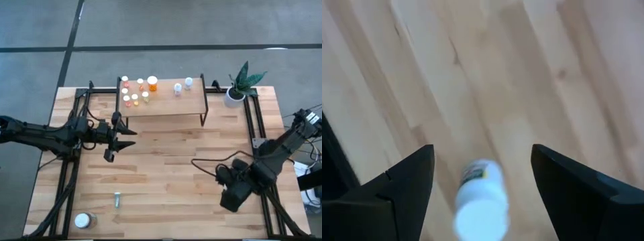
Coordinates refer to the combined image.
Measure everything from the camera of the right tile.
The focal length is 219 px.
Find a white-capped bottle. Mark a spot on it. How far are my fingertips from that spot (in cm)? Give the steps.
Where the fingertips would meet: at (488, 155), depth: about 10.9 cm
White-capped bottle: at (481, 200), depth: about 17.6 cm
Forward = object depth - fingertip depth = 17.6 - 10.9 = 6.7 cm
Right of the fingertips: about 0.1 cm
Down from the fingertips: about 4.9 cm
Straight-line distance = sqrt(forward^2 + right^2 + down^2) = sqrt(6.7^2 + 0.1^2 + 4.9^2) = 8.3 cm
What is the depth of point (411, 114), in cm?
26.5
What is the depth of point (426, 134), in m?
0.267
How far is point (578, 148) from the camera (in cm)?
25.0
